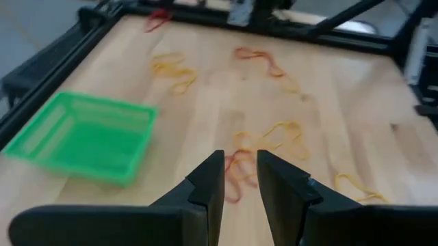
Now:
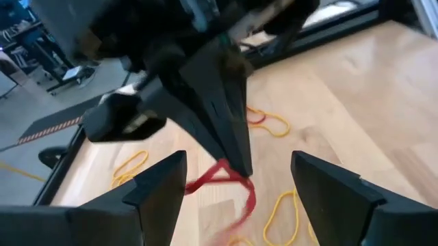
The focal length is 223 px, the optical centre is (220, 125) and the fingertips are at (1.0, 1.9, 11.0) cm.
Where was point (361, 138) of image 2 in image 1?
[337, 116]
